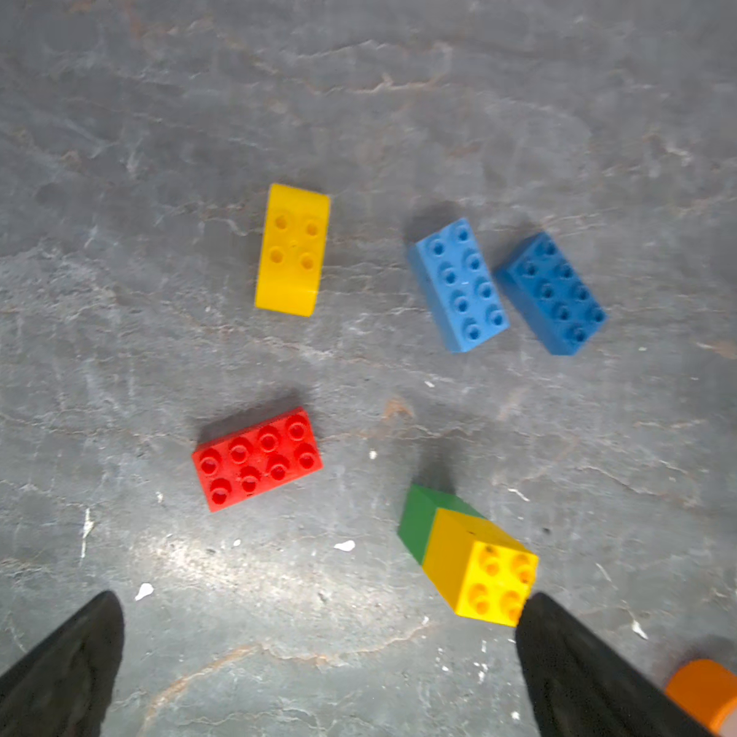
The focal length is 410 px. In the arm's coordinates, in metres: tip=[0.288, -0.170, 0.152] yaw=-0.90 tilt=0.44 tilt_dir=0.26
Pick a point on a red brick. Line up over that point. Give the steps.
Red brick: at (257, 459)
Where the gripper would land: (279, 460)
Error right in the picture: about -0.011 m
Error up in the picture: about 0.000 m
Picture right, in the arm's axes = (cos(yaw), sin(yaw)) = (cos(-0.90), sin(-0.90)) = (0.622, -0.783)
Picture up, in the arm's axes = (-sin(yaw), cos(yaw)) = (0.783, 0.622)
Move = error right * picture right + error up * picture up = -0.011 * (0.622, -0.783) + 0.000 * (0.783, 0.622) = (-0.007, 0.009) m
New position = tip + move = (0.288, -0.170) + (-0.007, 0.009) = (0.281, -0.161) m
Length of the move = sqrt((-0.007)^2 + 0.009^2) = 0.011 m
Already lined up (within 0.02 m)? 0.011 < 0.02, so yes
